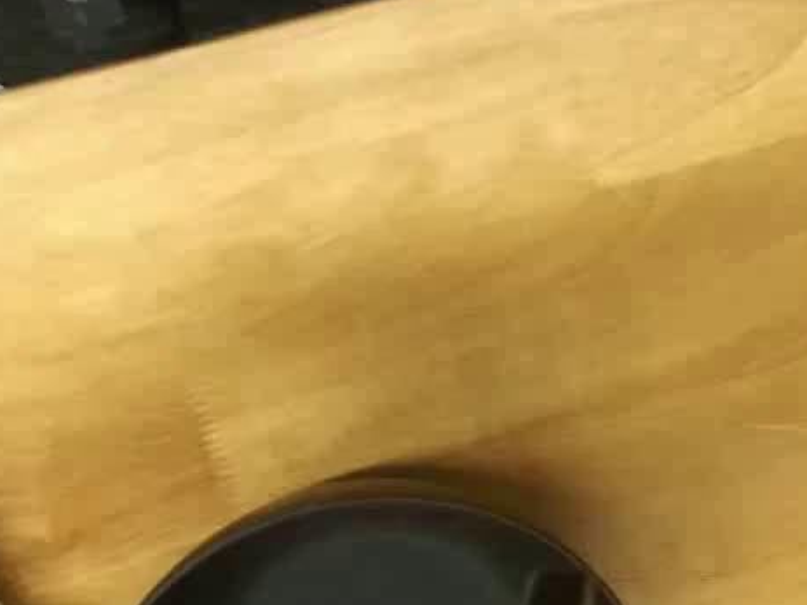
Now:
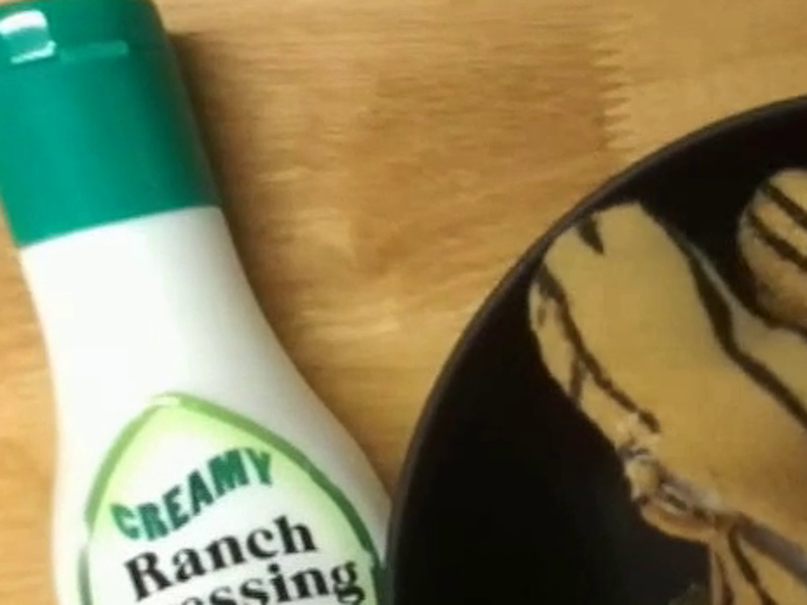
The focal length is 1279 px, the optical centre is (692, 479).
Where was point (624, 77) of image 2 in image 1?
[213, 417]
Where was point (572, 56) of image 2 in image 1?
[176, 409]
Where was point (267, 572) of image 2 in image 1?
out of view
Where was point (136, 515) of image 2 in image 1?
out of view
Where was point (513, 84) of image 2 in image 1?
[140, 430]
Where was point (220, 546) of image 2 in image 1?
out of view
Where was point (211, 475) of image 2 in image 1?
out of view
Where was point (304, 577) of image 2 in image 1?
out of view
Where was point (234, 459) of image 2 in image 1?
out of view
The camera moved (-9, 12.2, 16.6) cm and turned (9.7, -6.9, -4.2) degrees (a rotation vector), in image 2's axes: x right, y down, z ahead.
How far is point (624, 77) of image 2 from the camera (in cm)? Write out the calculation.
In image 1: (213, 417)
Lens distortion: small
With the camera's turn undone = (213, 417) rotated by (-9.7, 6.9, 4.2) degrees = (378, 604)
Disparity in y = 604 - 77 = 527 px
Pixels from centre = 604 - 479 = 125 px
Depth = (focal length * move down - pixels from centre * move ahead) / disparity = (1279 * 12.2 - 125 * 16.6) / 527 = (15603.8 - 2075) / 527 = 13528.8 / 527 = 25.7 cm
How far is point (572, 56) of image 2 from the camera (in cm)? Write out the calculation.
In image 1: (176, 409)
Lens distortion: small
With the camera's turn undone = (176, 409) rotated by (-9.7, 6.9, 4.2) degrees = (345, 594)
Disparity in y = 594 - 56 = 538 px
Pixels from centre = 594 - 479 = 115 px
Depth = (focal length * move down - pixels from centre * move ahead) / disparity = (1279 * 12.2 - 115 * 16.6) / 538 = (15603.8 - 1909) / 538 = 13694.8 / 538 = 25.5 cm
